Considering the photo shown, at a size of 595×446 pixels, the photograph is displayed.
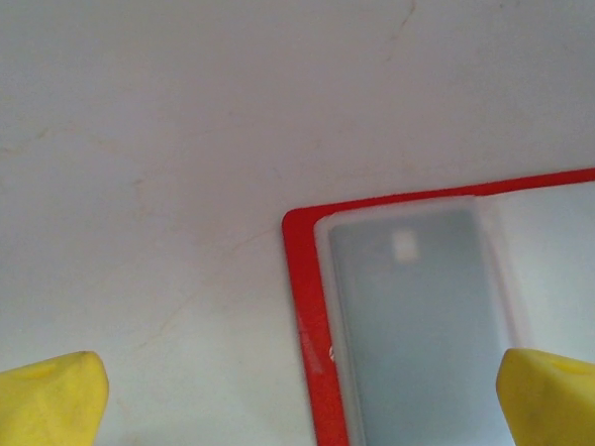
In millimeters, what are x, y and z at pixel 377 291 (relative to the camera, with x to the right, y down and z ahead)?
(30, 26, 151)

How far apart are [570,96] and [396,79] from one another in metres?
0.082

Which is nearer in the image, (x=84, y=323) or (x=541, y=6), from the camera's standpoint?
(x=84, y=323)

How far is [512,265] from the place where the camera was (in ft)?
0.511

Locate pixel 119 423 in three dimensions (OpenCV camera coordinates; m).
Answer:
(-0.060, 0.068, 0.133)

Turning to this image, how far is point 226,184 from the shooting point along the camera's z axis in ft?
0.510

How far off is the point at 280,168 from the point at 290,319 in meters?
0.059

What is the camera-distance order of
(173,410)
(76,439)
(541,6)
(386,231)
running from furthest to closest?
(541,6) > (386,231) > (173,410) > (76,439)

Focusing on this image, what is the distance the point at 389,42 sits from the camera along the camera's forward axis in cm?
17.7

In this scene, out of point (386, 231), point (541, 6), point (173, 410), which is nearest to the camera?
point (173, 410)

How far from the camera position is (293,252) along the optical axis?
0.150 meters

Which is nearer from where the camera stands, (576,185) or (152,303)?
(152,303)

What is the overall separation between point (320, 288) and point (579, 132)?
0.137 metres

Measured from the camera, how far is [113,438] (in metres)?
0.132

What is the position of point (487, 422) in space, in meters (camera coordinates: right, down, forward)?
(0.068, 0.071, 0.141)

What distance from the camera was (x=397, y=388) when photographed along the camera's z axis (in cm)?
14.2

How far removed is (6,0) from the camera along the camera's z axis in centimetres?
16.4

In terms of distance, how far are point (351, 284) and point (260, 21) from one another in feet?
0.392

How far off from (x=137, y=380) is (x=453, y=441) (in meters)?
0.112

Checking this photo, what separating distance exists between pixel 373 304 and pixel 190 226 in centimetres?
7.5

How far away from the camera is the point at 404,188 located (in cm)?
16.3

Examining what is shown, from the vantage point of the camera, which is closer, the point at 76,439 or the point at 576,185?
the point at 76,439

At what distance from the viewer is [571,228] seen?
16.3 cm
